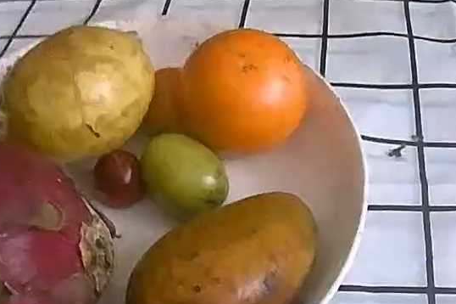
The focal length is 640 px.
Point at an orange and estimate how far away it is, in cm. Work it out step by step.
Pixel: (244, 90)
Edge pixels: (182, 90), (306, 90)
Apparent size = 306 - 182 = 124 px
Actual size ≈ 4.8 cm
Depth = focal length · actual size / apparent size = 640 · 4.8 / 124 = 24.8 cm
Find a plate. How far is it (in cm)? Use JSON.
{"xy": [319, 163], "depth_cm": 25.1}
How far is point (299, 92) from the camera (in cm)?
24.2
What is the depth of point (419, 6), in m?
0.35
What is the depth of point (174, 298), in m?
0.19
